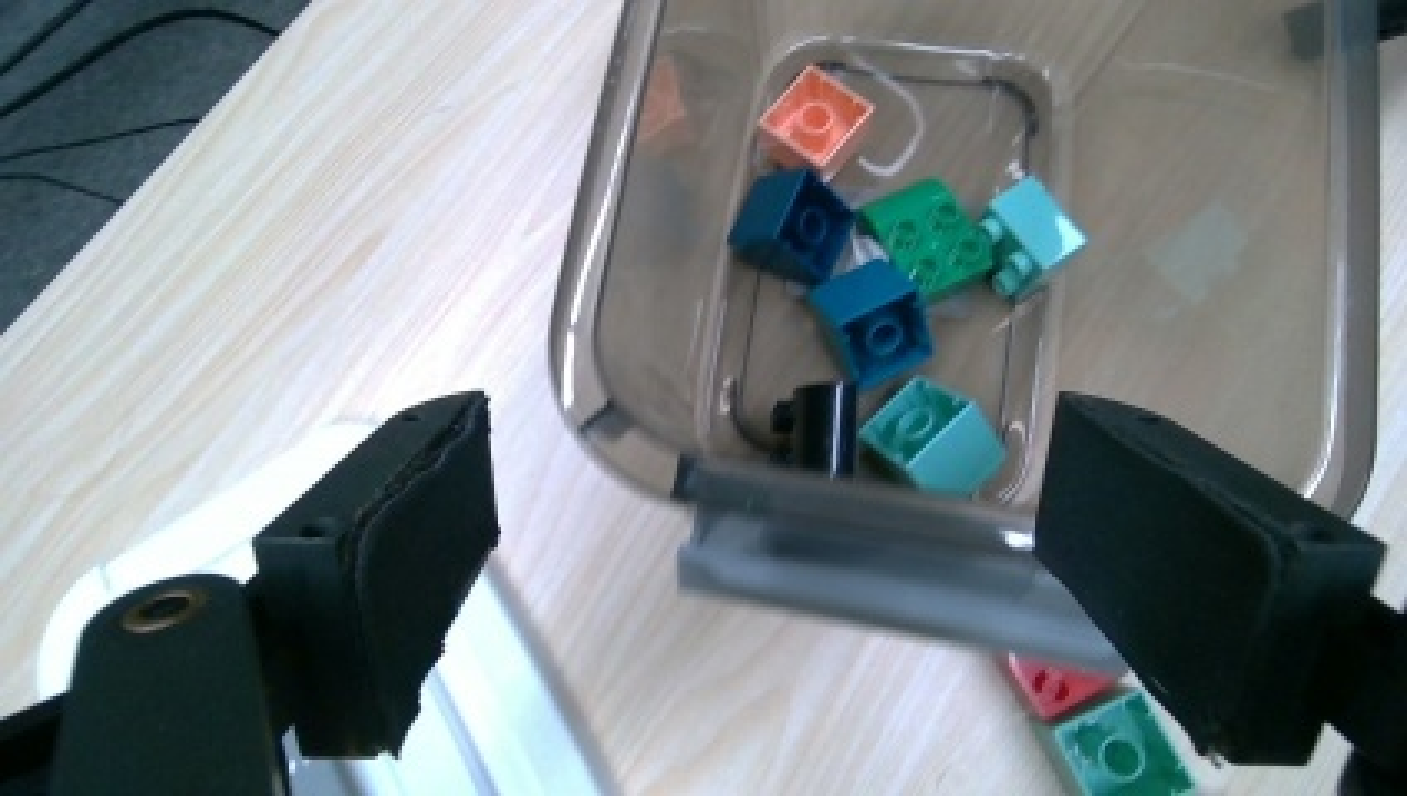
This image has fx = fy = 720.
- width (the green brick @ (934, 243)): 0.042m
